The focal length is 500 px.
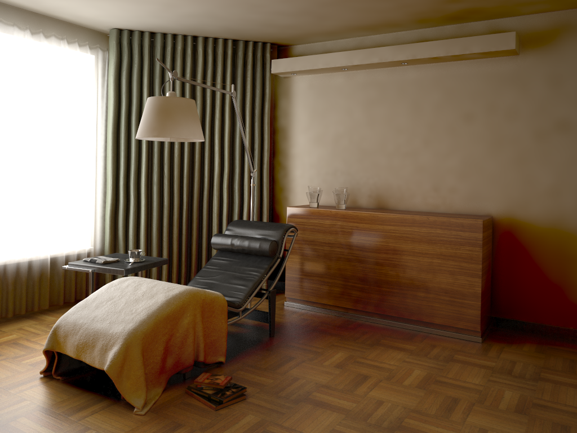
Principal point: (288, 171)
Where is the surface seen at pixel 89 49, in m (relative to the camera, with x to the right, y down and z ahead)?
(-1.79, -1.10, 4.48)

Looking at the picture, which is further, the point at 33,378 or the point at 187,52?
the point at 187,52

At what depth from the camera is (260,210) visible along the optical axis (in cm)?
485

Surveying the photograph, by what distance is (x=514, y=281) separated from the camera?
390cm

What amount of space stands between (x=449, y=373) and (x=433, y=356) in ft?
0.94

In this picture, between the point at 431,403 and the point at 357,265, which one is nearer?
the point at 431,403

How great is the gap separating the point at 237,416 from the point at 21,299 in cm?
238

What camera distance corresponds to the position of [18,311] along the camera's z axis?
12.9ft

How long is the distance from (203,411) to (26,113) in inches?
109

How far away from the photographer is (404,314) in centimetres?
391

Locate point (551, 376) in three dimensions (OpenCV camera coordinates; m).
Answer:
(1.60, 1.25, 3.04)

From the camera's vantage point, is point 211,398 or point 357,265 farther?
point 357,265

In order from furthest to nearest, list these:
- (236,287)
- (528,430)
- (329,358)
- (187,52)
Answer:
(187,52)
(236,287)
(329,358)
(528,430)

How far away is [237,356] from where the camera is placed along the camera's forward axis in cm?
326

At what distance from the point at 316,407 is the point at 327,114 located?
283 centimetres

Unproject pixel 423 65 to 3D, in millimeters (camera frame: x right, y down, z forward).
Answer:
(1165, -920, 4298)

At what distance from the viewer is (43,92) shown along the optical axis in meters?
4.06

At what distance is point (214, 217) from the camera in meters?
4.81

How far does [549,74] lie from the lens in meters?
3.79

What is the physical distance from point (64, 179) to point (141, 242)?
2.87 ft

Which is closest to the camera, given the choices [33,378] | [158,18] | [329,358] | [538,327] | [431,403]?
[431,403]

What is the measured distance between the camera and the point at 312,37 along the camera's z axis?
4657 millimetres

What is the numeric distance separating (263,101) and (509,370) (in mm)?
3103
